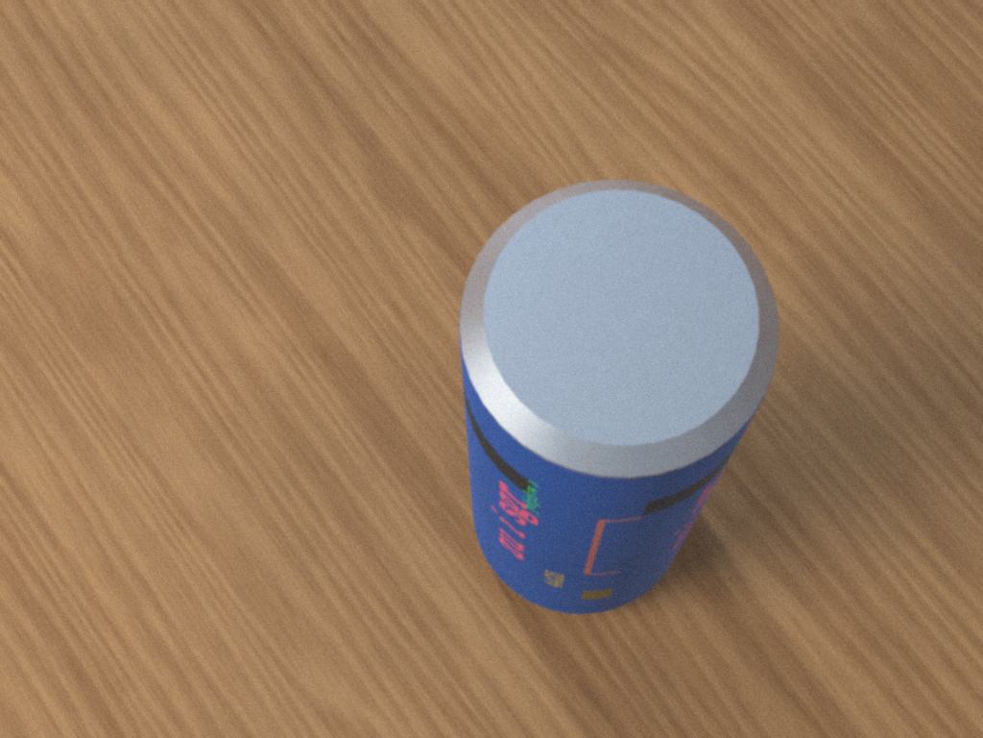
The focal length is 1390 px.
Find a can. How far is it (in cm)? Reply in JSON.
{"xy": [607, 384], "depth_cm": 22.3}
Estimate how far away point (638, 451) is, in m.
0.22
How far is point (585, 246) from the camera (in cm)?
23.2
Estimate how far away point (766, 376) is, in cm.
22.7
